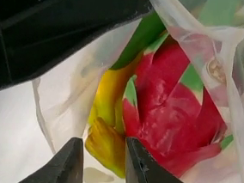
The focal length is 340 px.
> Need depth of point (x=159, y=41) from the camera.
Judging by eye, point (x=159, y=41) is 27.0 cm from the camera.
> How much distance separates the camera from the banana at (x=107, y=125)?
The depth of the banana at (x=107, y=125) is 28.6 cm.
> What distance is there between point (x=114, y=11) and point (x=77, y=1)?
Taking depth into account, point (x=114, y=11) and point (x=77, y=1) are 1.9 cm apart.
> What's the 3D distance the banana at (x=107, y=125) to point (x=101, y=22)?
The distance of the banana at (x=107, y=125) from point (x=101, y=22) is about 16.2 cm.
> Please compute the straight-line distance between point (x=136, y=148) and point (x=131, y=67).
Between point (x=136, y=148) and point (x=131, y=67), the distance is 16.3 cm.
